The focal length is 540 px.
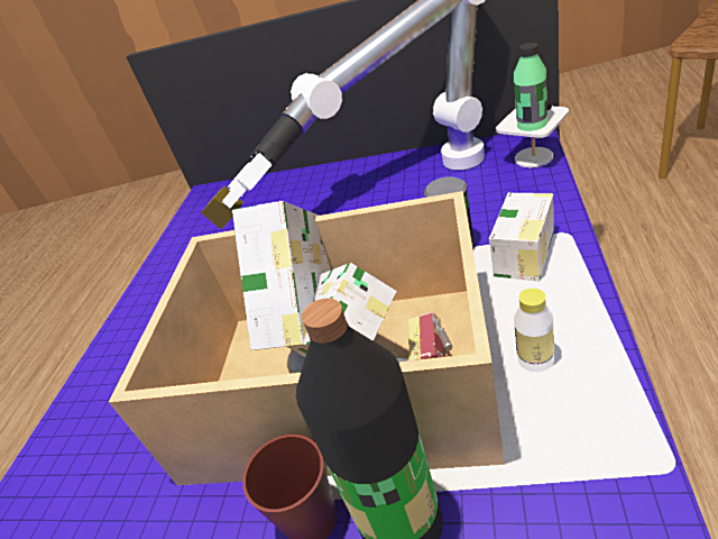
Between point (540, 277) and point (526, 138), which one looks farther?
point (526, 138)

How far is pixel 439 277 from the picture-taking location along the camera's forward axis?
2.656ft

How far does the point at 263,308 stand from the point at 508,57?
76.8 centimetres

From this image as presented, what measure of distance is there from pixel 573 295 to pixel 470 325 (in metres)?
0.151

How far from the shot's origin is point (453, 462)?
603mm

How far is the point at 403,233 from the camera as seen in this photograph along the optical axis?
76.2 centimetres

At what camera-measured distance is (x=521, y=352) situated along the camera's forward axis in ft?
2.220

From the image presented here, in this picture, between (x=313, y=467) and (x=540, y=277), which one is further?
(x=540, y=277)

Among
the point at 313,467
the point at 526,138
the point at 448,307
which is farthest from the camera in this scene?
the point at 526,138

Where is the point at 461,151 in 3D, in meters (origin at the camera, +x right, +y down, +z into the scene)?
(0.206, -0.238, 1.093)

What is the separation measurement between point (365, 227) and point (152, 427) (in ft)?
1.219

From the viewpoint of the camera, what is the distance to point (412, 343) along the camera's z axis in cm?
72.0

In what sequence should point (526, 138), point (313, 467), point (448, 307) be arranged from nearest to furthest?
1. point (313, 467)
2. point (448, 307)
3. point (526, 138)

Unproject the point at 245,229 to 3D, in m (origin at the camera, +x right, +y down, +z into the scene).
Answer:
(-0.132, -0.046, 0.626)

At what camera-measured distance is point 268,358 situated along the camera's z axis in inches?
31.87

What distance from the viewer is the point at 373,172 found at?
1188mm

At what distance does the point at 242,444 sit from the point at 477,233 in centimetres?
53.3

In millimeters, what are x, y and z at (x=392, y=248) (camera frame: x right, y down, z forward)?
(48, -30, 781)

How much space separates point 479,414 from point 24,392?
1.862 meters

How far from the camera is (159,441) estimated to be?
2.019 ft

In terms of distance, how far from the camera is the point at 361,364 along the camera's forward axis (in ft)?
1.310

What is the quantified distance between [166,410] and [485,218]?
0.624 metres

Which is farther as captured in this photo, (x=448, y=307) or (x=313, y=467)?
(x=448, y=307)
